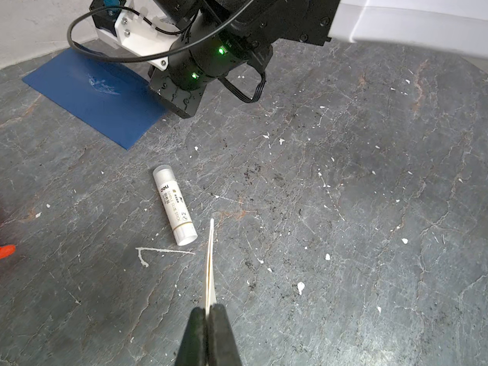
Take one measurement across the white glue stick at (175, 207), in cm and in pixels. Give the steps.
Actual size ≈ 9.9 cm
Endpoints: (160, 165), (188, 243)
Apparent size = √((188 - 160)² + (243 - 165)²) = 83 px
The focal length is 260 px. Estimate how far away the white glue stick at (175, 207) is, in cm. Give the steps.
Depth = focal length × actual size / apparent size = 260 × 9.9 / 83 = 31.0 cm
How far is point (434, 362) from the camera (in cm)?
27.5
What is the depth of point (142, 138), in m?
0.384
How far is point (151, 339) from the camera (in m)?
0.263
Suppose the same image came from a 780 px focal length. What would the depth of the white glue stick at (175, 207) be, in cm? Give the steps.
Depth = focal length × actual size / apparent size = 780 × 9.9 / 83 = 93.0 cm
